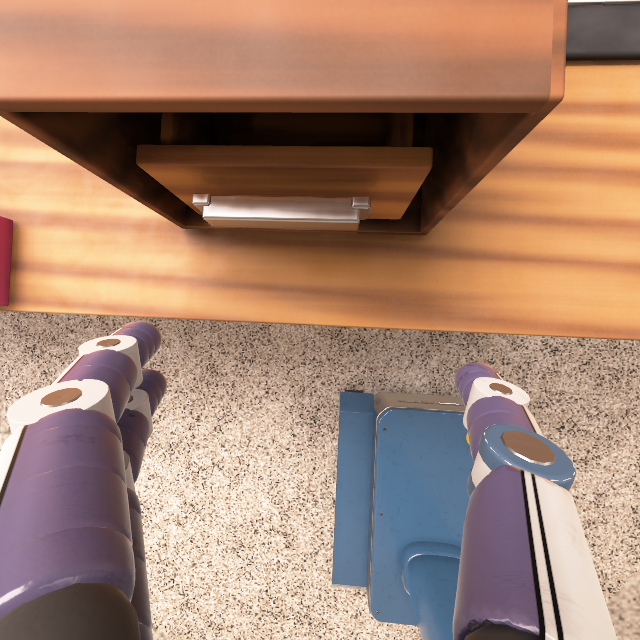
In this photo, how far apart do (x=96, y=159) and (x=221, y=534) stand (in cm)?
125.2

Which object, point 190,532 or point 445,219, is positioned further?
point 190,532

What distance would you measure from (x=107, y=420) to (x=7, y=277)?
357mm

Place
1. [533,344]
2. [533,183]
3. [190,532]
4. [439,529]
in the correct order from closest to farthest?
[533,183], [439,529], [533,344], [190,532]

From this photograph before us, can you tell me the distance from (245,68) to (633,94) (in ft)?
1.195

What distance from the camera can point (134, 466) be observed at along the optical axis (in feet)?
0.269

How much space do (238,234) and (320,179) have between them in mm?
125

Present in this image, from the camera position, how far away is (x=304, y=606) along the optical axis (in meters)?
0.997

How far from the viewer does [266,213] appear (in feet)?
0.563

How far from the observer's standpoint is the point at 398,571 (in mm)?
715

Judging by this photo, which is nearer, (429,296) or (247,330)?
(429,296)

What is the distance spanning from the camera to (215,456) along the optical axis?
1.024 m

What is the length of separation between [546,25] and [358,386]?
0.962 metres

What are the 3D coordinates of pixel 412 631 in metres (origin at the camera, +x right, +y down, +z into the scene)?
(0.327, 1.101, 0.974)

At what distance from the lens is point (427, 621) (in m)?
0.544

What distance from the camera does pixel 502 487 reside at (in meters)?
0.062

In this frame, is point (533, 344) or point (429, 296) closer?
point (429, 296)

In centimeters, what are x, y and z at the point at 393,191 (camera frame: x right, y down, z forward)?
(5.0, -8.8, 18.9)

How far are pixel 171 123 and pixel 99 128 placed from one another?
42mm

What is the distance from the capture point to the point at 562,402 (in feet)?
3.135

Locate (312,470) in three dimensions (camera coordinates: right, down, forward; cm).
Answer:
(-2.7, 54.7, 100.2)

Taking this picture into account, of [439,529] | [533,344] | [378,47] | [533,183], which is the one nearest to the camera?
[378,47]

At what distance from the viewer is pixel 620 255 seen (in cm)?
25.2
